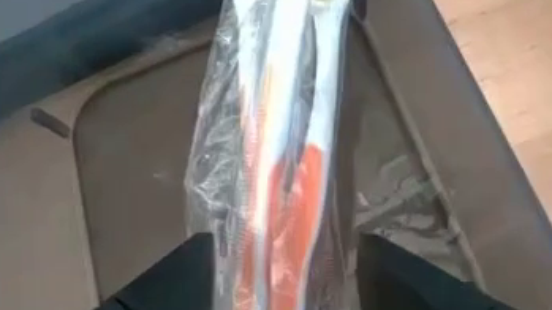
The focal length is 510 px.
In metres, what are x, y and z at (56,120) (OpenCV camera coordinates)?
(-0.090, -0.014, 0.203)

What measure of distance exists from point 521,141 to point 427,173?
30mm

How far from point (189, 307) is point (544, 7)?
165 mm

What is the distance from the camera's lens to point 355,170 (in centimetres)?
17.4

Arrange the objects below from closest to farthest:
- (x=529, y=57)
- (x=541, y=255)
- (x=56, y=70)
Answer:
(x=541, y=255), (x=529, y=57), (x=56, y=70)

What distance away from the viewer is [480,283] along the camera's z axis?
155 mm

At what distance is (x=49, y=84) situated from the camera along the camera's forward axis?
20.3 cm

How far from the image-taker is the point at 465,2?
0.187 metres

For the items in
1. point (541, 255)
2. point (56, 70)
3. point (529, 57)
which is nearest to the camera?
point (541, 255)

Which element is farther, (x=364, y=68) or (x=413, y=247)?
(x=364, y=68)

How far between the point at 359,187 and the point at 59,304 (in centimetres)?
11.5

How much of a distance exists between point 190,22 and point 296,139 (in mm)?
110

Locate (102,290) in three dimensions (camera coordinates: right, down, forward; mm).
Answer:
(-62, 48, 177)

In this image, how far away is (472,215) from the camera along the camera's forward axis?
0.532 ft

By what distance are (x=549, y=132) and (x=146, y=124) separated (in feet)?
0.455

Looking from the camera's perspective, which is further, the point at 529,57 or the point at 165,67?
the point at 165,67

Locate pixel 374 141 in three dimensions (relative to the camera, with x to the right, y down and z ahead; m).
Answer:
(0.033, -0.004, 0.176)

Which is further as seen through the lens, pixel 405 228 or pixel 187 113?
pixel 187 113

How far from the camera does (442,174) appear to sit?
0.552 feet

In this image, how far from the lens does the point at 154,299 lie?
0.072 metres

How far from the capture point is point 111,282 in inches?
6.98

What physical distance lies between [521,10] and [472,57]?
0.024 meters

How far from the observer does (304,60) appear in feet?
0.370
